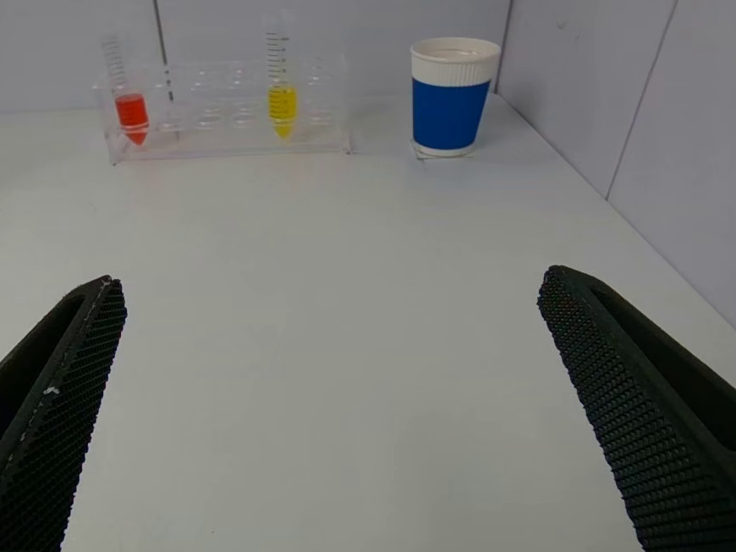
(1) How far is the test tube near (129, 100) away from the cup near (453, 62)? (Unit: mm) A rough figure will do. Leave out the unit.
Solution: 295
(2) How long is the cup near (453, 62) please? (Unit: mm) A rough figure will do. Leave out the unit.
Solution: 109
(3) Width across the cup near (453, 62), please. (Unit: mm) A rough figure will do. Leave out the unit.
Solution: 63
